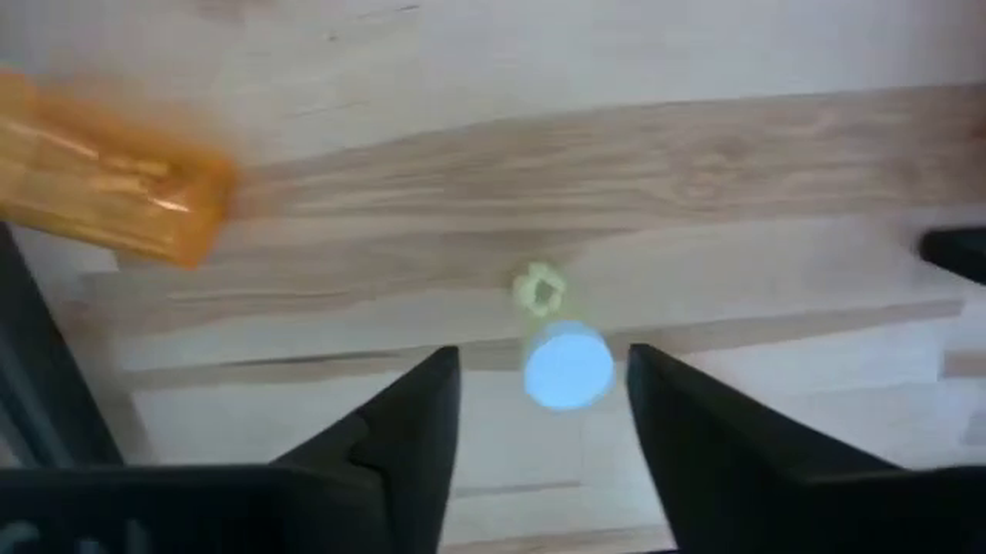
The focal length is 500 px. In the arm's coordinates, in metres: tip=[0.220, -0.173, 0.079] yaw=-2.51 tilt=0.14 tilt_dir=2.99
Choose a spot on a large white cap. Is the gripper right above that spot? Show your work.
Large white cap: pixel (570, 359)
Where the gripper would land: (502, 232)
Gap right in the picture ≈ 0.013 m
Gap up in the picture ≈ -0.016 m
Picture right, in the arm's axes = (cos(yaw), sin(yaw)) = (cos(-2.51), sin(-2.51)) = (-0.807, -0.590)
Picture up, in the arm's axes = (-sin(yaw), cos(yaw)) = (0.590, -0.807)
Move = gap right × picture right + gap up × picture up = 0.013 × (-0.807, -0.590) + (-0.016) × (0.590, -0.807) = (-0.020, 0.005) m
Goal = tip + move = (0.220, -0.173) + (-0.020, 0.005) = (0.200, -0.168) m
Distance to move = √((-0.020)² + 0.005²) = 0.021 m
Lined up (within 0.02 m)? 0.021 ≥ 0.02, so no
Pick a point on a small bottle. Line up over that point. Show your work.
Small bottle: pixel (108, 185)
Where the gripper would land: (502, 232)
Gap right in the picture ≈ -0.125 m
Gap up in the picture ≈ 0.027 m
Picture right, in the arm's axes = (cos(yaw), sin(yaw)) = (cos(-2.51), sin(-2.51)) = (-0.807, -0.590)
Picture up, in the arm's axes = (-sin(yaw), cos(yaw)) = (0.590, -0.807)
Move = gap right × picture right + gap up × picture up = -0.125 × (-0.807, -0.590) + 0.027 × (0.590, -0.807) = (0.117, 0.052) m
Goal = tip + move = (0.220, -0.173) + (0.117, 0.052) = (0.337, -0.121) m
Distance to move = √(0.117² + 0.052²) = 0.128 m
Lined up before moving (within 0.02 m)? 0.128 ≥ 0.02, so no
